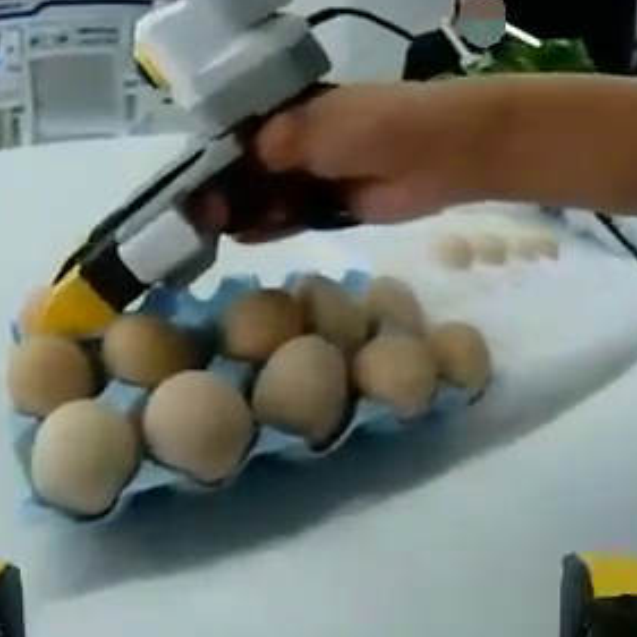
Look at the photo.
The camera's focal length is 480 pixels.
Distance (the brown egg at <300, 391>, the egg tray at <270, 436>) ... 0.9 inches.
required jaw opening for the brown egg at <300, 391> ... 1.5 inches.
range to the brown egg at <300, 391> ... 7.6 inches.
sensor-to-egg tray distance ... 7.2 inches.
